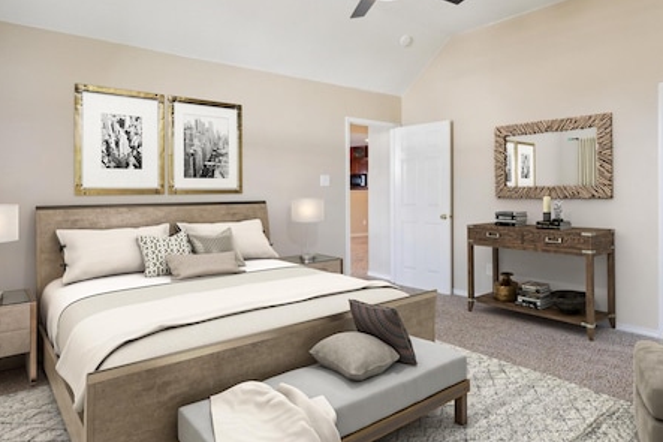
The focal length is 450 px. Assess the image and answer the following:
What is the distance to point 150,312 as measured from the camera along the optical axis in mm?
2387

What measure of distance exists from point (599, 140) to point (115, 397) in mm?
4309

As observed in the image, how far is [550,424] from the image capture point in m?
2.52

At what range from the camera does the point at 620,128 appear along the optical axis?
13.1ft

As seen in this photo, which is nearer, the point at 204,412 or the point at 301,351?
the point at 204,412

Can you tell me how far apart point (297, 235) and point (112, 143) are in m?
2.15

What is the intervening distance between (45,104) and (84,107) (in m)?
0.27

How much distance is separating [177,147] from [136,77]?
704 mm

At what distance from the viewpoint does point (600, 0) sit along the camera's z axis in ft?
13.0

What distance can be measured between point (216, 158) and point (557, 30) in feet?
11.9

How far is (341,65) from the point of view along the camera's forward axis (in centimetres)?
505

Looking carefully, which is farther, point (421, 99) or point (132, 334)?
point (421, 99)

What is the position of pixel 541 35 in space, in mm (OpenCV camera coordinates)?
(2142, -1904, 4421)

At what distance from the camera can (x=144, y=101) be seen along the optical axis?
393cm

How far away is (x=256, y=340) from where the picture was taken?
2211 mm

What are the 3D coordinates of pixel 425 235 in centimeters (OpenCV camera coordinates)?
(119, 17, 565)

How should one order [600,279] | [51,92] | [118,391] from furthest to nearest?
[600,279], [51,92], [118,391]

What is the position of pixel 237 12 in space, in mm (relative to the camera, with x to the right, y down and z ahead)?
(-859, -1901, 3929)

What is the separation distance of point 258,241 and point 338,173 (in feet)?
5.71

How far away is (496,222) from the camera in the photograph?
15.5ft

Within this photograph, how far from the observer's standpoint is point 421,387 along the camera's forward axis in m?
2.24

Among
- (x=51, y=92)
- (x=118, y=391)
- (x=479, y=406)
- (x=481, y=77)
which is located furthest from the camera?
(x=481, y=77)

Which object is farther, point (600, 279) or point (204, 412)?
point (600, 279)
